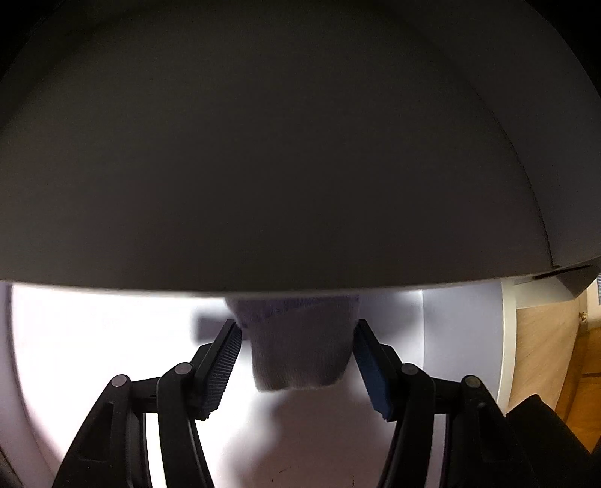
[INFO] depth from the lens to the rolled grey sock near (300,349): 3.7 in.
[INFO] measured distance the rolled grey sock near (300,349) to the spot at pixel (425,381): 2.1 in.
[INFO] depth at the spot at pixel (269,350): 3.7 in.
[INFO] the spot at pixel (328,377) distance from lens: 3.7 in.
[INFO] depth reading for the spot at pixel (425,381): 2.4 in.
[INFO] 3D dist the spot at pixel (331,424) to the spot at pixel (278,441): 1.4 in.
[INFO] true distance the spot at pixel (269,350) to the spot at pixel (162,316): 2.8 in.
